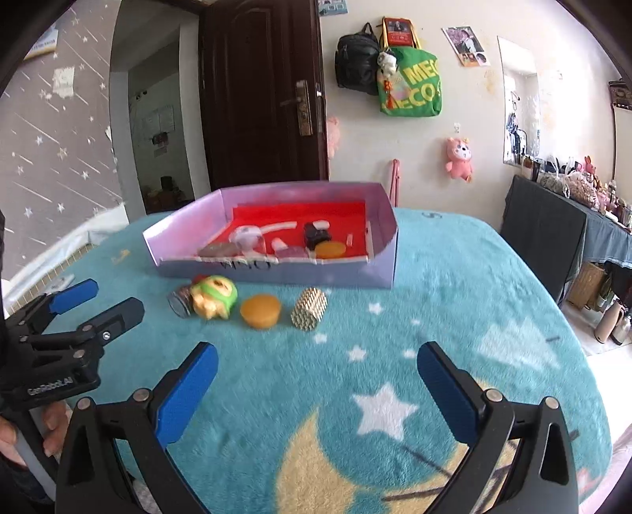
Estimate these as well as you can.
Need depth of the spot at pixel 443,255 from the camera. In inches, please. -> about 11.6 inches
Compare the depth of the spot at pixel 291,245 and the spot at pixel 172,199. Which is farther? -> the spot at pixel 172,199
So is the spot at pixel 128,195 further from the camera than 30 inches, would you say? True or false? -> true
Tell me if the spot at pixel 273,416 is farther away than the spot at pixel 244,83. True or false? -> false
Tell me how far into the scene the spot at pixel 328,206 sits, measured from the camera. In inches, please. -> about 16.0 inches
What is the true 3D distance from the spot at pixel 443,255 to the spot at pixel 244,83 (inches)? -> about 47.4 inches
